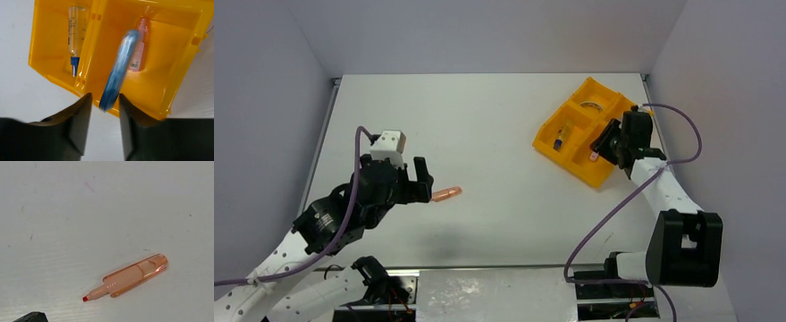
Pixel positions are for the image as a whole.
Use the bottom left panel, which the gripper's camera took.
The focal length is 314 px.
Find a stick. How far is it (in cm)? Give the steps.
Location: (126, 277)
Edges: (83, 300), (166, 258)
Size in pixels = sqrt((166 - 83)^2 + (300 - 258)^2) = 93 px
True size ≈ 11.6 cm
Distance from the camera = focal length * true size / size in pixels = 314 * 11.6 / 93 = 39.2 cm
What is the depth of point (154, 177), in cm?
41.8
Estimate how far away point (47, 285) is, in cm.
37.4
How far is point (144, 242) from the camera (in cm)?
40.0
